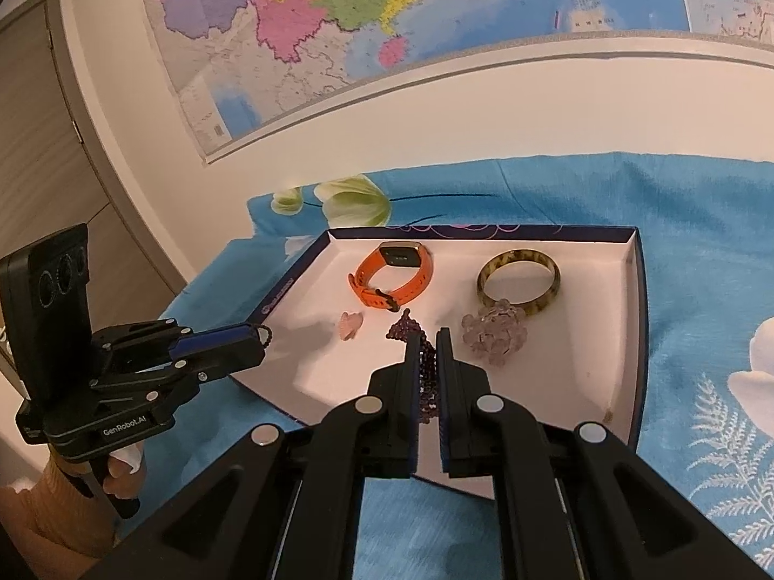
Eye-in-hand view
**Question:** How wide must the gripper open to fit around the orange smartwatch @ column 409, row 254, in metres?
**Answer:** 0.068m.

